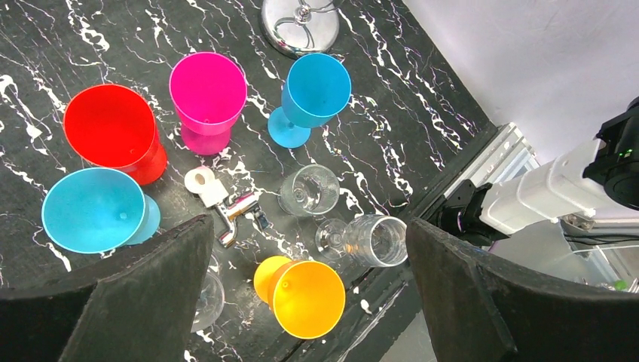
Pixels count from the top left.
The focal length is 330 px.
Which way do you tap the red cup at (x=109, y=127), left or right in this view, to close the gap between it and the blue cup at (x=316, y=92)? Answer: Right
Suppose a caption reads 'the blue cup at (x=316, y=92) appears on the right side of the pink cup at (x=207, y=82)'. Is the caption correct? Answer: Yes
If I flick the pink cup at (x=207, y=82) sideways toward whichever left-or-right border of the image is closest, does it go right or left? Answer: Left
